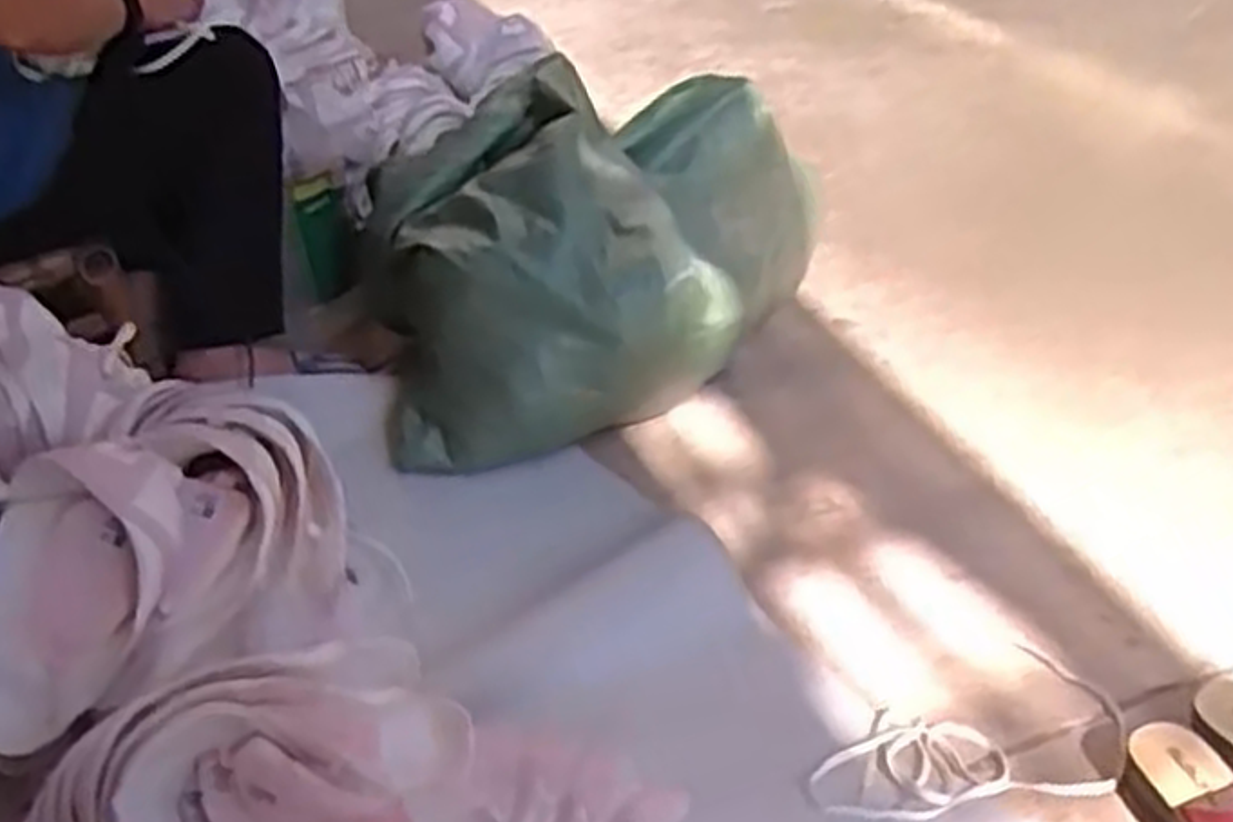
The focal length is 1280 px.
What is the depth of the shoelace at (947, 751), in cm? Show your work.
Opposite edges: (807, 773), (1127, 729)
Actual span ≈ 26.5 cm
Apparent span = sqrt((1127 - 807)^2 + (773 - 729)^2) = 323 px
Depth = focal length * actual span / apparent span = 1280 * 26.5 / 323 = 105.0 cm
